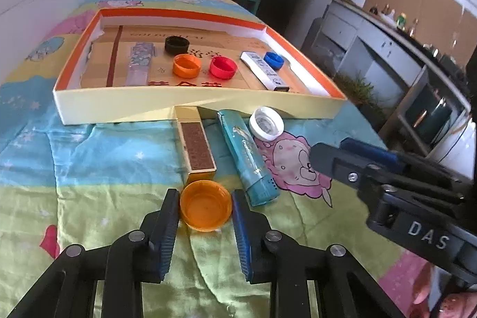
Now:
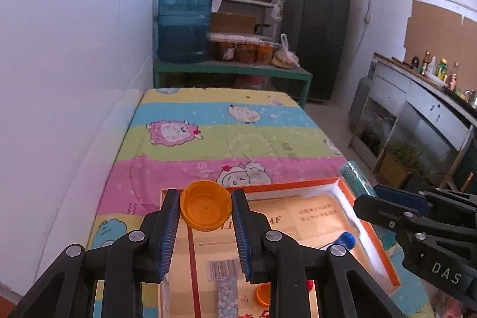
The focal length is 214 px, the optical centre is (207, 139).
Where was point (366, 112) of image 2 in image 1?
[317, 46]
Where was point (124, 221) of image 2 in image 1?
[64, 37]
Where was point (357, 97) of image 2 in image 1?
[309, 33]
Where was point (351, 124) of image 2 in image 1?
hidden
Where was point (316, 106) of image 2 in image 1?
hidden
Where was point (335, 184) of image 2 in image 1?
[263, 31]
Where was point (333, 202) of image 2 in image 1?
[261, 43]
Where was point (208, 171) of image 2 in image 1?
hidden
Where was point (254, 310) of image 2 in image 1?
[170, 78]
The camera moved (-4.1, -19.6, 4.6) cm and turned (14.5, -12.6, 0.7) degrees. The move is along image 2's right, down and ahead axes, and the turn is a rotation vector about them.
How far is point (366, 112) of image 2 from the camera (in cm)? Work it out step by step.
Same point in image 1: (317, 46)
Lens distortion: too large to triangulate
Depth by eye ≈ 125.1 cm
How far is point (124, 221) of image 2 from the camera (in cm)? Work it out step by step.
Same point in image 1: (64, 37)
Lens distortion: too large to triangulate
Depth by eye ≈ 26.6 cm
